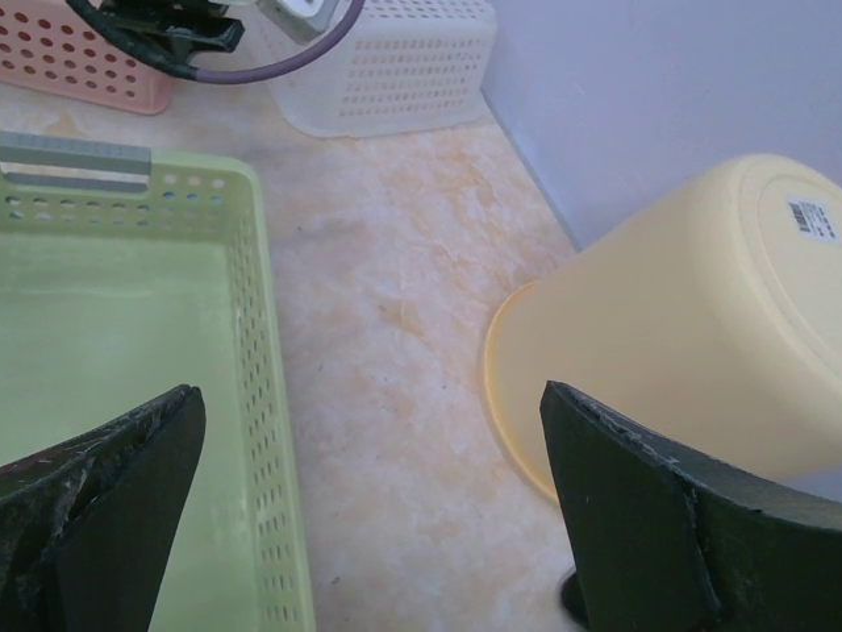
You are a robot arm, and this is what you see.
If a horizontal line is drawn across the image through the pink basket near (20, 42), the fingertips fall below it.
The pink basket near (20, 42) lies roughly 43.7 cm from the fingertips.
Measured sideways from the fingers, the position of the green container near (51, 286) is 23.2 cm left.
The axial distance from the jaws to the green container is 19.6 cm.
